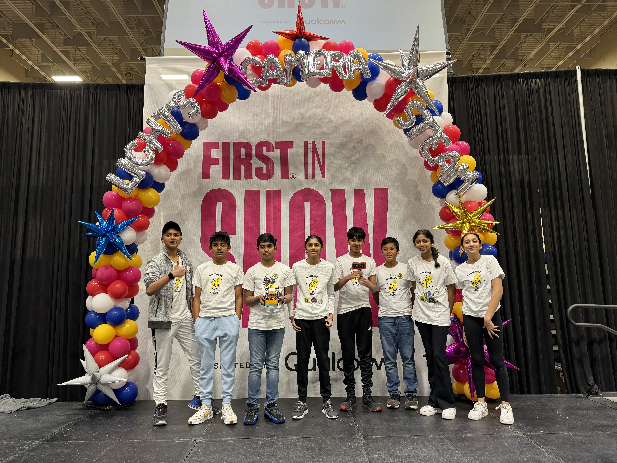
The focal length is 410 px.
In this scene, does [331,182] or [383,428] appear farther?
[331,182]

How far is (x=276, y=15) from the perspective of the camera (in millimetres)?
4754

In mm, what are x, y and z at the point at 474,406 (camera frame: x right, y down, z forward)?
(1370, 1445, 3369)

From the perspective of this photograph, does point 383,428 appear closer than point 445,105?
Yes

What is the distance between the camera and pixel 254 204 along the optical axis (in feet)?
14.9

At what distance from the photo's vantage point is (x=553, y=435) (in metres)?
2.94

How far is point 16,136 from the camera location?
476cm

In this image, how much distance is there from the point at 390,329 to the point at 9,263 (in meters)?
4.17

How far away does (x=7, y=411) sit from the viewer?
3734 millimetres

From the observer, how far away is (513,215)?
15.0ft

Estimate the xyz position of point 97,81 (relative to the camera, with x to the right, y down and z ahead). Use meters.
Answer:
(-4.62, -3.30, 8.94)

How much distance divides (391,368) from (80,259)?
3510 mm

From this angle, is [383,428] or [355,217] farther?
[355,217]

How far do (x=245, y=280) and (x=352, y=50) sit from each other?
7.40 feet

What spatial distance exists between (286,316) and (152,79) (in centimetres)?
307

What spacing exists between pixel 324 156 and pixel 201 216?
1.53m

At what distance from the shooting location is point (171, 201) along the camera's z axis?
179 inches

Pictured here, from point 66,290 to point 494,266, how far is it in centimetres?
433

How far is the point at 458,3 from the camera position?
21.4ft

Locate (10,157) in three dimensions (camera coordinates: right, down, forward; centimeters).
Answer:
(-344, -85, 471)

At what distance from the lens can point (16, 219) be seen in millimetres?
4609
